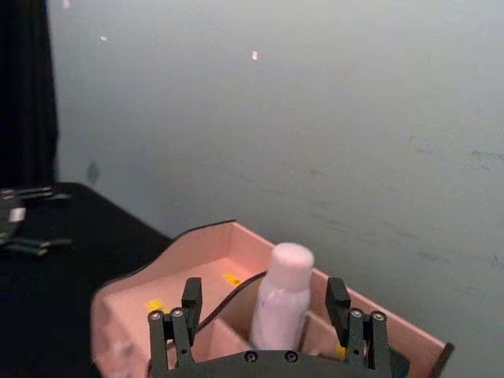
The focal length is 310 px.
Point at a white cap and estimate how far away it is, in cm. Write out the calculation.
Location: (289, 272)
Edges: (286, 289), (295, 244)
Apparent span = sqrt((295 - 286)**2 + (289 - 244)**2) = 46 px
Real span ~ 3.7 cm
Distance = focal length * real span / apparent span = 310 * 3.7 / 46 = 24.9 cm
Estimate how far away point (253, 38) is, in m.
0.442
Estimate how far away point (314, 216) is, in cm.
43.1
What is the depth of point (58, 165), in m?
0.954
